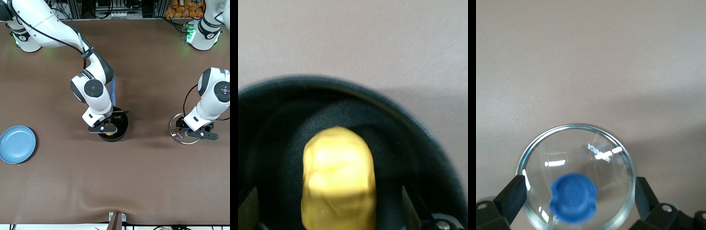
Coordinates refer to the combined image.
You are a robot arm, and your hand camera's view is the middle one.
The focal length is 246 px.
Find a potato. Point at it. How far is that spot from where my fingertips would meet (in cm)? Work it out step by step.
Where the fingertips would meet: pixel (330, 190), depth ≈ 16.4 cm
Potato: pixel (337, 185), depth ≈ 14.9 cm
Forward = object depth - fingertip depth = 14.9 - 16.4 = -1.5 cm
Right of the fingertips ≈ 0.5 cm
Down from the fingertips ≈ -0.8 cm
Distance = √(forward² + right² + down²) = √((-1.5)² + 0.5² + (-0.8)²) = 1.8 cm
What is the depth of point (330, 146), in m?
0.15
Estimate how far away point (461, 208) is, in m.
0.14
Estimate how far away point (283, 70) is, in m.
0.21
